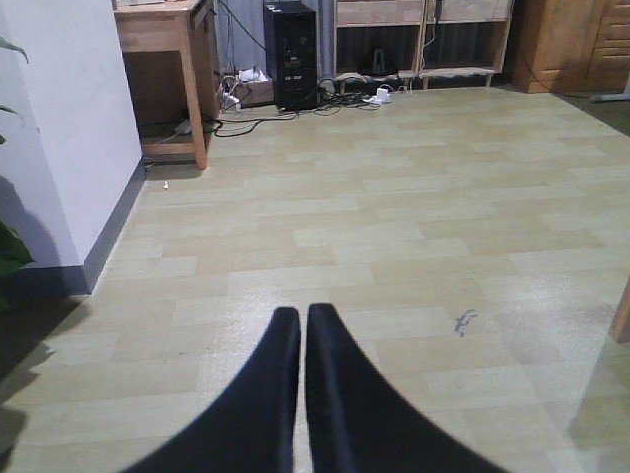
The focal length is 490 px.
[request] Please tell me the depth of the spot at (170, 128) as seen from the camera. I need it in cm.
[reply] about 286.8 cm
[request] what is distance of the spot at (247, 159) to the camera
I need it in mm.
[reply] about 2479 mm
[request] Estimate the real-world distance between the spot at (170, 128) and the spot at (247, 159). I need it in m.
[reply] about 0.685 m
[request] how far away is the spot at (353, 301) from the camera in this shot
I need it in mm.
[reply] about 1518 mm
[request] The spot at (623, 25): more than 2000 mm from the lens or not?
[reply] yes
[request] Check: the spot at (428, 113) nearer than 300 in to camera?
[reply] yes
